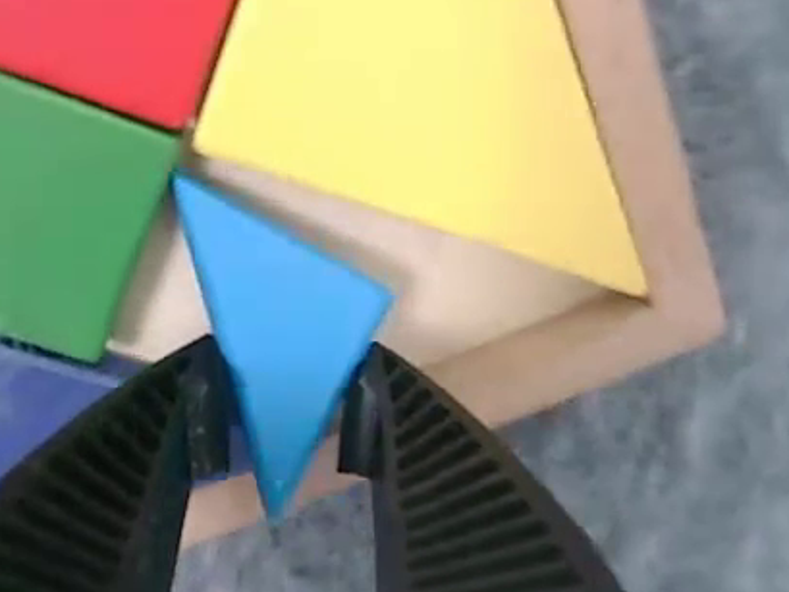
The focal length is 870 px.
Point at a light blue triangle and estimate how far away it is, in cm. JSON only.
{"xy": [278, 294], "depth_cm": 11.9}
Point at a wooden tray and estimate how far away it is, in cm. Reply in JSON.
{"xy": [620, 60], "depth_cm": 11.8}
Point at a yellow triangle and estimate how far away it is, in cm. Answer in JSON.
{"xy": [423, 41], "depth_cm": 11.4}
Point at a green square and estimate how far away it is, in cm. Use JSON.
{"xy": [8, 205], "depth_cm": 11.7}
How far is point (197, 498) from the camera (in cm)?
14.0
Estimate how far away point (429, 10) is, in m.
0.11
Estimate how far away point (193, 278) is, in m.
0.13
